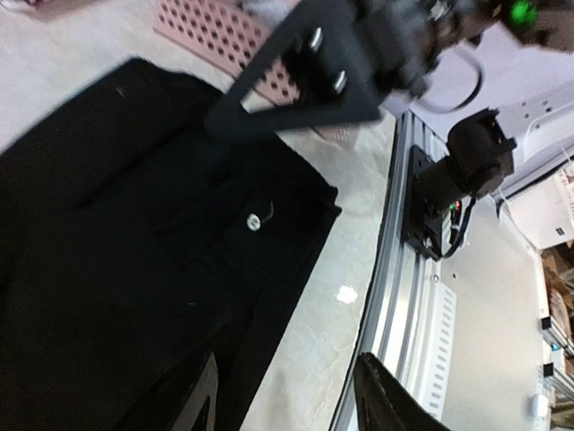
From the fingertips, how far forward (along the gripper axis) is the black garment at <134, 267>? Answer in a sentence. Measured along the approach axis, the fingertips are short of the black garment at <134, 267> by 9.0 cm.
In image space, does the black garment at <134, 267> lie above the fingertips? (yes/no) Yes.
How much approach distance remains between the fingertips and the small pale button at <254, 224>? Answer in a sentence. The remaining forward travel before the fingers are even with the small pale button at <254, 224> is 15.2 cm.
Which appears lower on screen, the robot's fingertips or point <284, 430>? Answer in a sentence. Point <284, 430> is lower in the shot.
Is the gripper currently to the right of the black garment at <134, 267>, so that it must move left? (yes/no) Yes
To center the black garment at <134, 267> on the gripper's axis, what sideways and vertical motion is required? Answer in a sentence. The sideways and vertical offset from the gripper's axis to the black garment at <134, 267> is 10.1 cm to the left and 2.5 cm down.
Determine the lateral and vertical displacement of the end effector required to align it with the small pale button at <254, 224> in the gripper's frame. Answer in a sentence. The alignment correction needed for the small pale button at <254, 224> in the gripper's frame is 2.5 cm to the left and 2.4 cm down.
